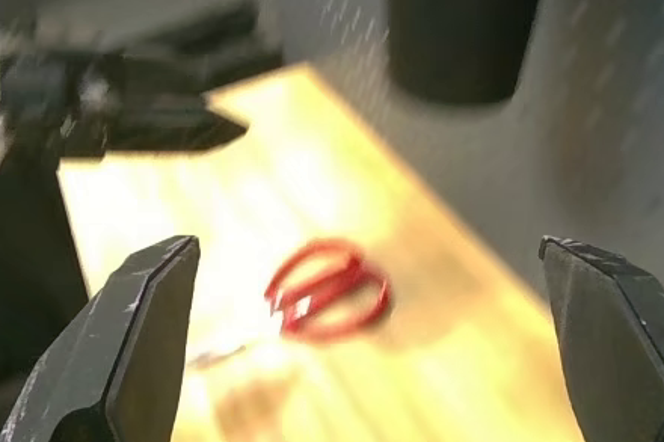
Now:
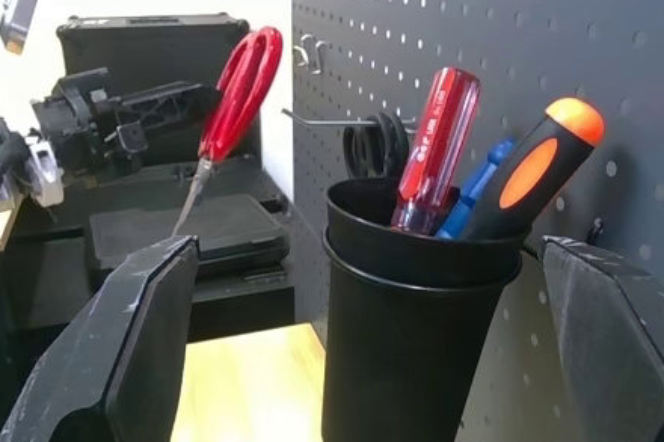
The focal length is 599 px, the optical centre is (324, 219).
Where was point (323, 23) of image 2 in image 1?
out of view
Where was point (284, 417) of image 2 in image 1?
[302, 154]
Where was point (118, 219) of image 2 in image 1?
[67, 13]
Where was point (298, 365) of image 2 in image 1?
[303, 109]
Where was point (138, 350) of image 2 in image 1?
on the gripper
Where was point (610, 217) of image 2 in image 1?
out of view
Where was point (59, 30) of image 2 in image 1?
out of view
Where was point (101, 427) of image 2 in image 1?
on the gripper
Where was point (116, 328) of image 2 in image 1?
on the gripper
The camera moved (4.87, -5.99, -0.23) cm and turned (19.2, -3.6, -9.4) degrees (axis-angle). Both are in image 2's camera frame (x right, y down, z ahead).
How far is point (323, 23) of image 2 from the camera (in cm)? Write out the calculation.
Same point in image 1: out of view, so can't triangulate
Estimated depth ≈ 54.9 cm
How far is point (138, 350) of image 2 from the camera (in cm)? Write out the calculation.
Same point in image 1: it moves with the camera, so can't triangulate
Estimated depth ≈ 8.9 cm
